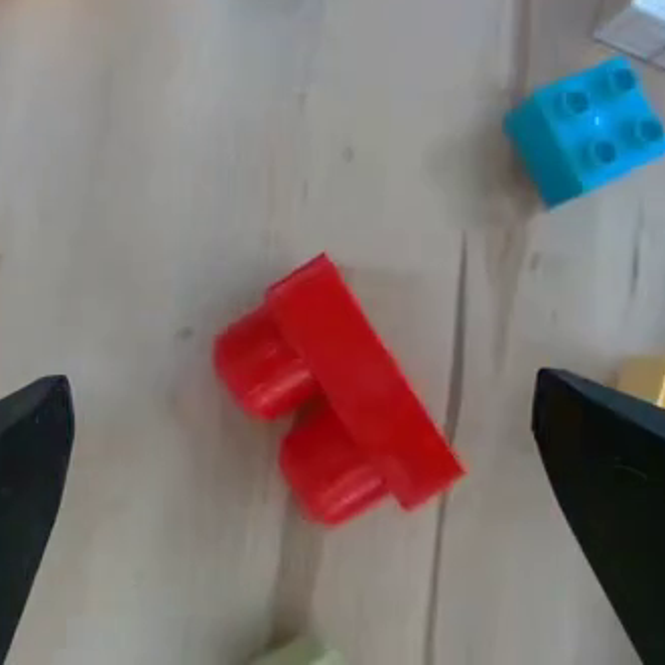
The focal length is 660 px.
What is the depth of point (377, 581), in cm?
18.1
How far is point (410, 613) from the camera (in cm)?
18.1
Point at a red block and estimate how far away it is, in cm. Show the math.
Location: (303, 355)
Edges: (265, 301), (386, 492)
Size in the image = √((386 - 265)² + (492 - 301)²) = 226 px
Actual size ≈ 5.5 cm
Distance from the camera = focal length · actual size / size in the image = 660 · 5.5 / 226 = 16.1 cm
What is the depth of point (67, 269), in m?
0.184
